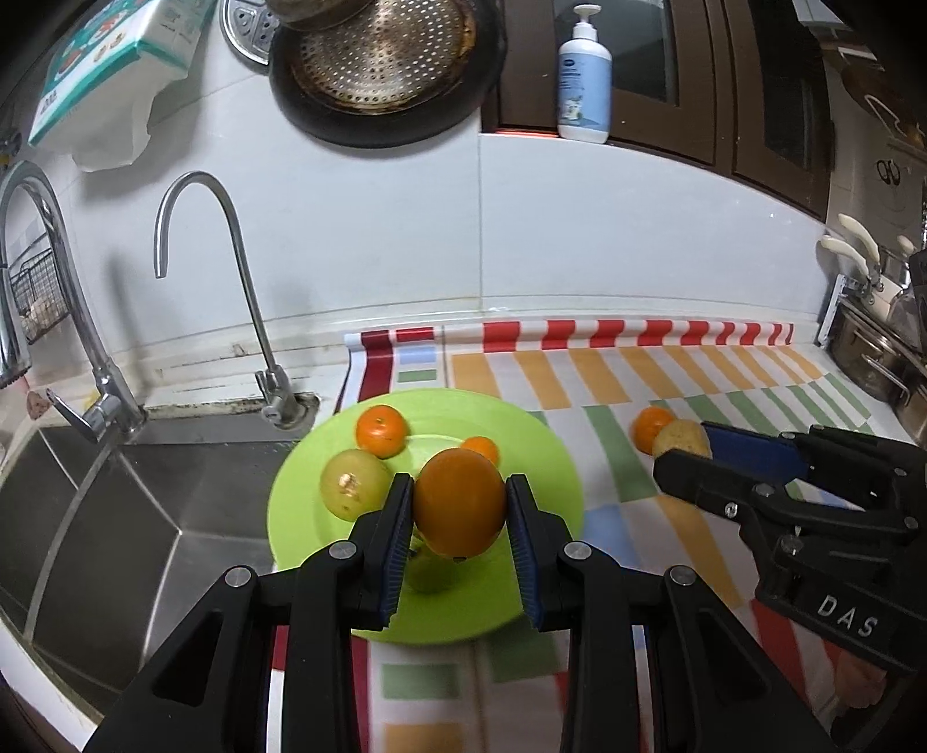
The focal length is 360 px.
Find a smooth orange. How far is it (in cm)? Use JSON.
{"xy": [458, 500], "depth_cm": 10.4}
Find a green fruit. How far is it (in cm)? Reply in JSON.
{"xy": [355, 479], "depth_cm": 20.8}
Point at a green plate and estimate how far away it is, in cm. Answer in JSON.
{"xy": [481, 602], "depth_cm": 17.3}
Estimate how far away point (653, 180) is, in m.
0.32
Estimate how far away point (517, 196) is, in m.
0.33
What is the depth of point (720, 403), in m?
0.33
